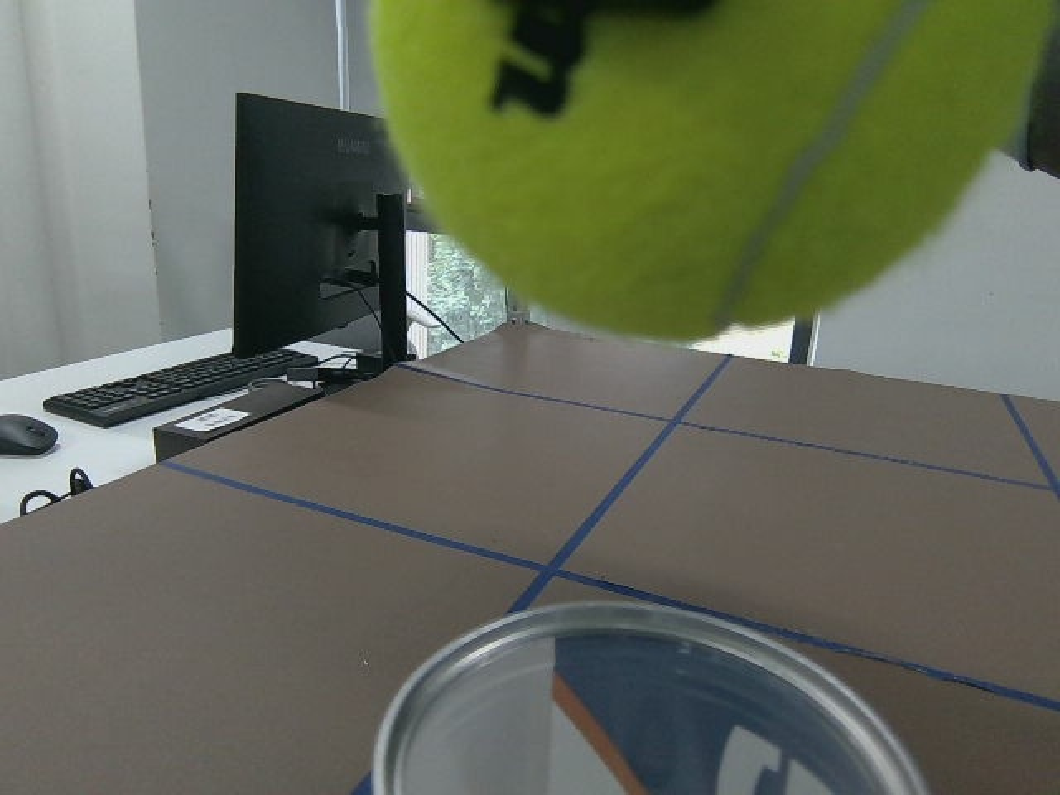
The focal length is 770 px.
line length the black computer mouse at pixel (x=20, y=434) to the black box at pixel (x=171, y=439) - 0.236 m
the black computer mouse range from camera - 0.962 m
